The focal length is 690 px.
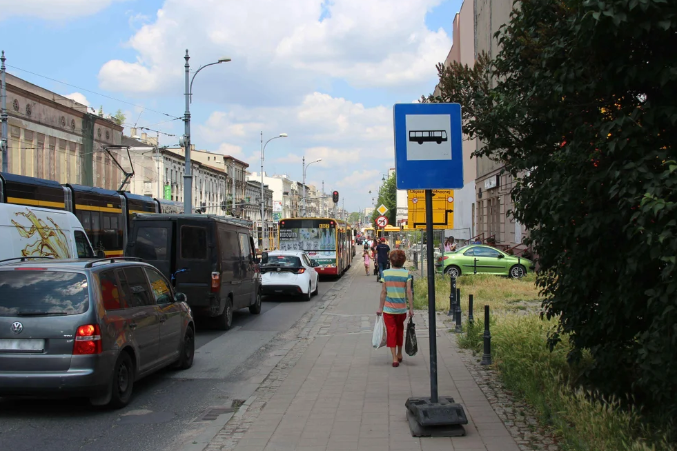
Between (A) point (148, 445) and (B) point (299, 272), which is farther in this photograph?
(B) point (299, 272)

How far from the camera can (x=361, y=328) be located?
14280 mm

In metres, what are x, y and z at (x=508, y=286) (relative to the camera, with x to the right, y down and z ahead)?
(5.26, 1.89, 21.26)

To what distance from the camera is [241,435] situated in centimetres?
619

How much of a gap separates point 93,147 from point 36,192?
41.0m

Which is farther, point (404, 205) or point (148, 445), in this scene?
point (404, 205)

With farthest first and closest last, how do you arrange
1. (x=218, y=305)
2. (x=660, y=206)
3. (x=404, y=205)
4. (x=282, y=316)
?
(x=404, y=205)
(x=282, y=316)
(x=218, y=305)
(x=660, y=206)

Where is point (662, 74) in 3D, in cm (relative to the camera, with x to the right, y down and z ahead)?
(221, -103, 472)

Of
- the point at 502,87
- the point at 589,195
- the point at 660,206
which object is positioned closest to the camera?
the point at 660,206

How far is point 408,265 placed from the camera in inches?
1680

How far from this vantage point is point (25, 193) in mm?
16557

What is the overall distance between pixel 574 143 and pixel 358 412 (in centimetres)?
335

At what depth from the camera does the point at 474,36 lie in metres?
47.2

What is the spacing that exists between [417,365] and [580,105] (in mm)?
5135

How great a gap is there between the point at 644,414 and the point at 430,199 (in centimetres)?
255

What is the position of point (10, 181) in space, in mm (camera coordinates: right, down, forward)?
(-7669, -1022, 15885)

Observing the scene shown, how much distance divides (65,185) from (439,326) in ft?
38.3

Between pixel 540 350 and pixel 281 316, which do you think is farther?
pixel 281 316

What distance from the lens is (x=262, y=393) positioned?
8052 millimetres

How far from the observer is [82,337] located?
696 cm

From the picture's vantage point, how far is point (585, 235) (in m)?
5.39

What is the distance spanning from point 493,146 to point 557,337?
211 centimetres

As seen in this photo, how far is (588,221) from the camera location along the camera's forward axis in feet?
17.8
